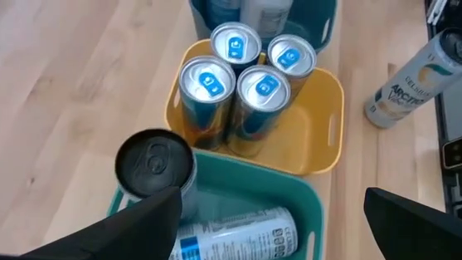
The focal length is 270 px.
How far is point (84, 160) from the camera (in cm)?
33.1
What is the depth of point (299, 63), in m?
0.274
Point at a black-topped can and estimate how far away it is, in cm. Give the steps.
Pixel: (155, 166)
Endpoints: (118, 153), (195, 182)
Size in the image = sqrt((195 - 118)**2 + (182 - 153)**2) = 82 px
True size ~ 5.7 cm
Depth = focal length * true size / size in the image = 270 * 5.7 / 82 = 18.8 cm
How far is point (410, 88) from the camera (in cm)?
34.0
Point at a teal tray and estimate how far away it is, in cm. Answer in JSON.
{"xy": [241, 188], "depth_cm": 33.1}
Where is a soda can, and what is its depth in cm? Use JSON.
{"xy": [446, 59], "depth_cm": 29.2}
